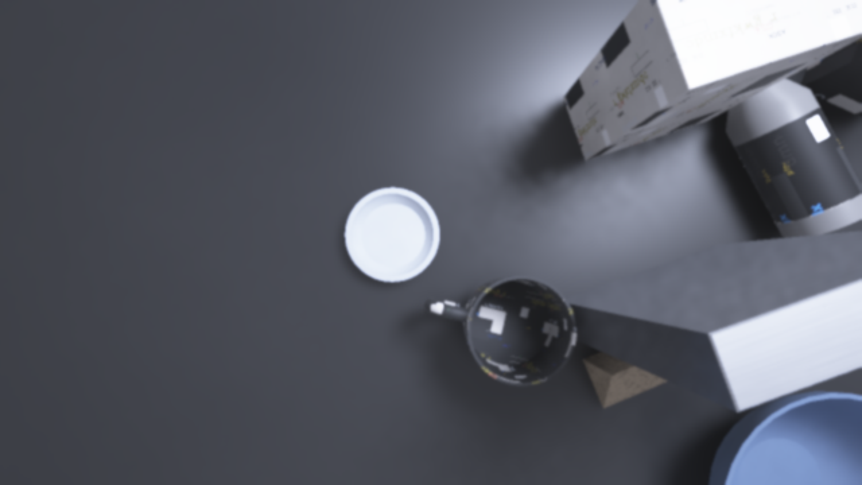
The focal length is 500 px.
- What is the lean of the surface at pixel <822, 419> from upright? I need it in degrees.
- About 45°
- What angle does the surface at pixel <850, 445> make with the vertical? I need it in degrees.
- About 46°
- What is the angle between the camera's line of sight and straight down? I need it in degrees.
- About 3°
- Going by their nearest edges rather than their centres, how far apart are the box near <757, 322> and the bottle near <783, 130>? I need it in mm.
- About 37 millimeters
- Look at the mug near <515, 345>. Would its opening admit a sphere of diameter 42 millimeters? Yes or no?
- Yes
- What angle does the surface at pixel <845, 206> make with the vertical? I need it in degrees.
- About 80°
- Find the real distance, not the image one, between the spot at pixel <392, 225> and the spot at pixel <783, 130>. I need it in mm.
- About 295 millimeters
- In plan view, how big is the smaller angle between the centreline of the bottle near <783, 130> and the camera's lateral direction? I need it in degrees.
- About 63°
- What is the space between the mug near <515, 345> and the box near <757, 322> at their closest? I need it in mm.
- About 6 millimeters
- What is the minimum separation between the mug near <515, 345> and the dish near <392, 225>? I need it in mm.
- About 25 millimeters
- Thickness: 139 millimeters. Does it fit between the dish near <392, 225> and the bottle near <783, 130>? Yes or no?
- Yes
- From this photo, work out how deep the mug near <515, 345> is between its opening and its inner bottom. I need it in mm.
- About 58 millimeters
